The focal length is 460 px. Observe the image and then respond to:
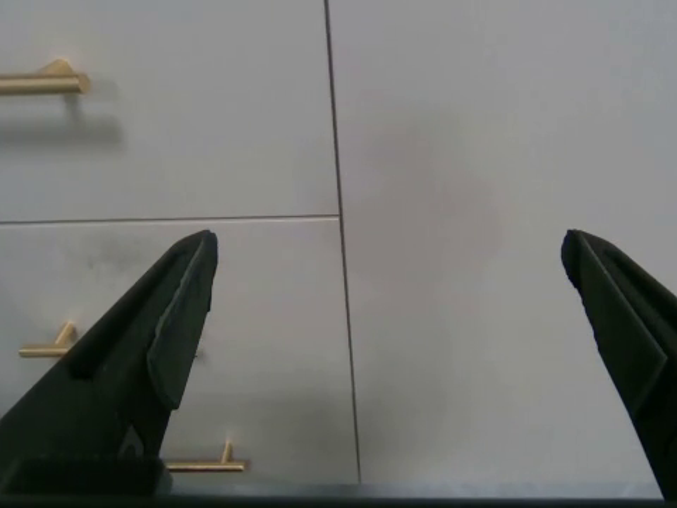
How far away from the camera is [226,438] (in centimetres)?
58.9

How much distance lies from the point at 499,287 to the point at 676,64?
8.32 inches

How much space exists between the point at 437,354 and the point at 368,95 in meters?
0.30

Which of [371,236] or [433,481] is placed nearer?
[371,236]

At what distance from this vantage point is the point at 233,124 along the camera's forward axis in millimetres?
297

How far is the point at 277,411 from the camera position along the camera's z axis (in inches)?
21.38

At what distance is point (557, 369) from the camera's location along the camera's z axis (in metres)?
0.50

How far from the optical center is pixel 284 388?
508 mm

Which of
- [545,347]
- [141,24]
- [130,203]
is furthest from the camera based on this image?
[545,347]

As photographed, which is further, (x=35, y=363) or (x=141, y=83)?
(x=35, y=363)

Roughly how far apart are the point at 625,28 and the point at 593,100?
0.144 feet

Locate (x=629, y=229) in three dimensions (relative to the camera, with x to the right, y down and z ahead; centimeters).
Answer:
(23.5, -2.0, 36.0)

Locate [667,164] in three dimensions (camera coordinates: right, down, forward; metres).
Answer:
(0.236, -0.064, 0.317)

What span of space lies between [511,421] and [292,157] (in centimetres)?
45.2

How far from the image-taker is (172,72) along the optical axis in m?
0.27

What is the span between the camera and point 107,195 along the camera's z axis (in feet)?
1.10

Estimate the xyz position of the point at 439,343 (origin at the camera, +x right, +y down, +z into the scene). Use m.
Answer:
(0.103, 0.091, 0.466)

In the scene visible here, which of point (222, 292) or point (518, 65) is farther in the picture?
point (222, 292)

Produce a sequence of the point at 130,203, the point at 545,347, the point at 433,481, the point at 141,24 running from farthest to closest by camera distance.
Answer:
1. the point at 433,481
2. the point at 545,347
3. the point at 130,203
4. the point at 141,24

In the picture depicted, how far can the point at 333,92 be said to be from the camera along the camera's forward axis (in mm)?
283

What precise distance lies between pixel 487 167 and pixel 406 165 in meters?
0.06

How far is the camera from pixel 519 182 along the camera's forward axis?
32.8 cm

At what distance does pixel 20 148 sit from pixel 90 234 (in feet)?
0.26
